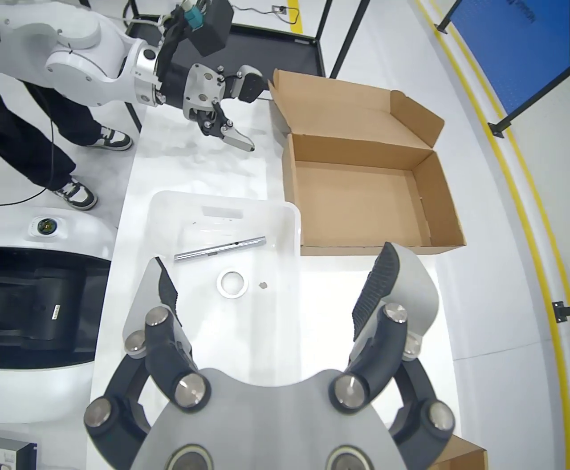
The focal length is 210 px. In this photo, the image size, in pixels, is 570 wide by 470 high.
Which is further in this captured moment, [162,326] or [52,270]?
[52,270]

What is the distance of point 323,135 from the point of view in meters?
0.39

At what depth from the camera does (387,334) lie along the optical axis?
0.234 feet

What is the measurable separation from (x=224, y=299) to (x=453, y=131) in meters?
1.68

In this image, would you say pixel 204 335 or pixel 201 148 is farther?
pixel 201 148

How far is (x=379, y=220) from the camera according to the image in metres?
0.43

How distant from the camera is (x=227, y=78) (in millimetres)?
336

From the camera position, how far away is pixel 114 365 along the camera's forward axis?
0.28m

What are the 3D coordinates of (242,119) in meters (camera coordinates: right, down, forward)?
(-0.079, -0.242, 0.465)

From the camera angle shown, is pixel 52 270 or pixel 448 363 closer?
pixel 448 363

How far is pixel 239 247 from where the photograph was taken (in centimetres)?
36.1

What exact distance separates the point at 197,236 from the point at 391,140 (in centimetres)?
40.9

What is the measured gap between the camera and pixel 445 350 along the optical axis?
36.8 centimetres

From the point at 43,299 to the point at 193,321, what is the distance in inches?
21.26

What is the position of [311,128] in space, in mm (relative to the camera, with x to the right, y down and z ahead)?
(62, -192, 403)

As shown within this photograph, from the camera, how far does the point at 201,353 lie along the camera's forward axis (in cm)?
30.8

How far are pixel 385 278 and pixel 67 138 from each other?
51.84 inches
